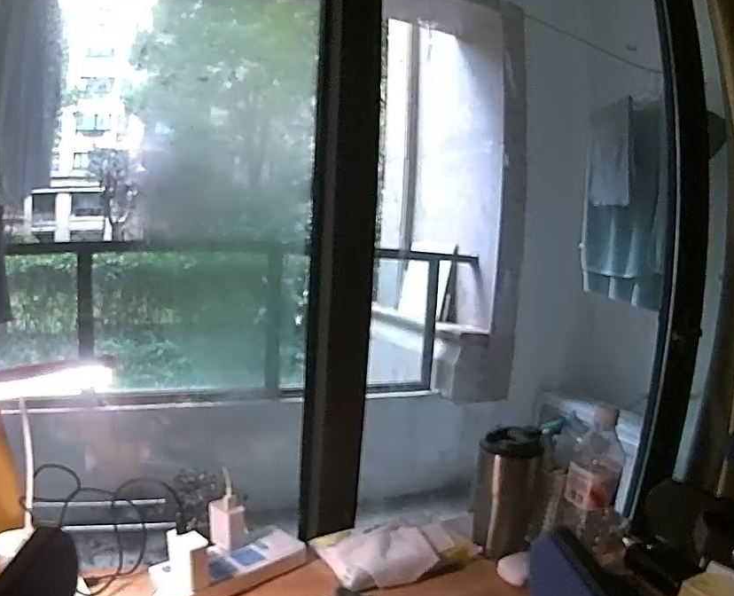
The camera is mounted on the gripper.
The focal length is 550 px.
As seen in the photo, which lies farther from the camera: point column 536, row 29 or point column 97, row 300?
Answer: point column 536, row 29
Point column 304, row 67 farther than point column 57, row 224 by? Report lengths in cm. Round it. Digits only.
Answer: 14
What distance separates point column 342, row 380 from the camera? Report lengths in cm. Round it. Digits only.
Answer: 75
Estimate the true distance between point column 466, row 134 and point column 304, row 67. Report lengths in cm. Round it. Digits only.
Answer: 58
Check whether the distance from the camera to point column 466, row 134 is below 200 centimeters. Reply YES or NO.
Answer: YES
